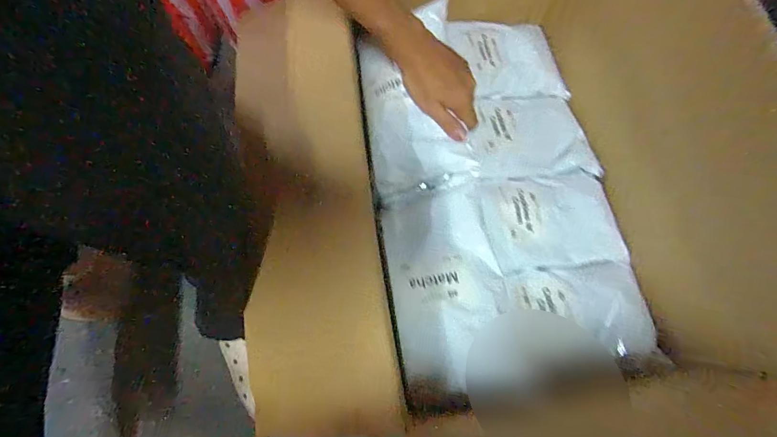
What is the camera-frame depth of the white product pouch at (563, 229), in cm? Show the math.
Edges: (482, 227), (618, 227)
Real span across the line of sight: about 18.8 cm
Apparent span = 618 - 482 = 136 px
Focal length: about 360 px
Distance from the camera = focal length * real span / apparent span = 360 * 18.8 / 136 = 49.8 cm
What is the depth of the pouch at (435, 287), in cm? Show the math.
Edges: (432, 190), (464, 392)
Real span across the line of sight: about 25.3 cm
Apparent span = sqrt((464 - 432)^2 + (392 - 190)^2) = 205 px
Distance from the camera = focal length * real span / apparent span = 360 * 25.3 / 205 = 44.4 cm
